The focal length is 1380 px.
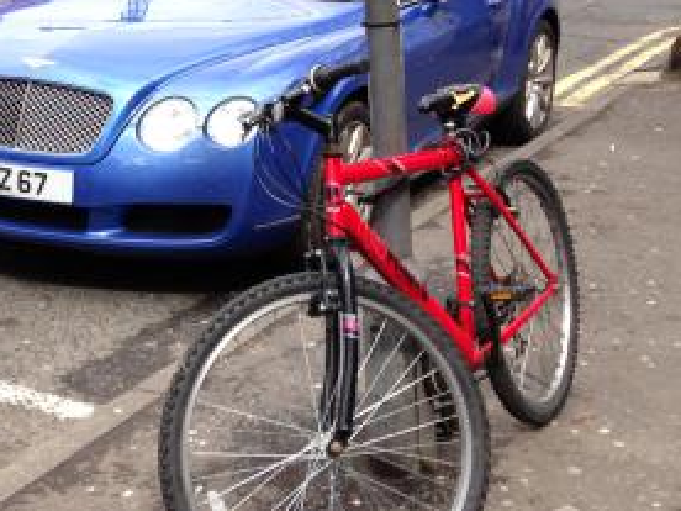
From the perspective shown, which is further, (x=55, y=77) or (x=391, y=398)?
(x=55, y=77)

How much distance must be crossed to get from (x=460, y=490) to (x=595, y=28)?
1078 centimetres

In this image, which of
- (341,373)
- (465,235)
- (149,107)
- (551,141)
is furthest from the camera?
(551,141)

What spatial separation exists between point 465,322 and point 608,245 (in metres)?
2.51

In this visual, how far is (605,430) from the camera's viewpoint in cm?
411

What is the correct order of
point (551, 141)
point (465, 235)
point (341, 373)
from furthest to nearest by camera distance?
point (551, 141)
point (465, 235)
point (341, 373)

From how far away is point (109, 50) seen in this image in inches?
206

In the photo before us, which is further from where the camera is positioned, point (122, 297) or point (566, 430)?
point (122, 297)

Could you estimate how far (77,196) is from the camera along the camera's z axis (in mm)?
4958

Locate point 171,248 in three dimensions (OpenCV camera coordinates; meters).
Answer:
(-0.62, -0.03, 5.06)

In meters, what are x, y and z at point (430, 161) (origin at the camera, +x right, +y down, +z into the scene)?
(0.22, -0.23, 3.47)

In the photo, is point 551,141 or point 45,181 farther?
point 551,141

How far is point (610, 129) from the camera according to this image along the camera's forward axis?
8.20 m

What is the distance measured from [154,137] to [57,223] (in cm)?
52

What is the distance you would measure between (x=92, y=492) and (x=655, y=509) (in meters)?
1.43

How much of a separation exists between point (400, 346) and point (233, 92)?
6.87 feet

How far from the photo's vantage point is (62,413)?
13.9ft

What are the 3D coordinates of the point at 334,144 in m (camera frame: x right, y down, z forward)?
(-0.01, -0.26, 3.18)

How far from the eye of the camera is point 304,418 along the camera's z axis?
3227 mm

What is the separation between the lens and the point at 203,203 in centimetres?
500

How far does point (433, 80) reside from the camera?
6.36 metres

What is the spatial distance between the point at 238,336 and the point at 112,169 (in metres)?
2.14

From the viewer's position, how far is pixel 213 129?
16.3ft
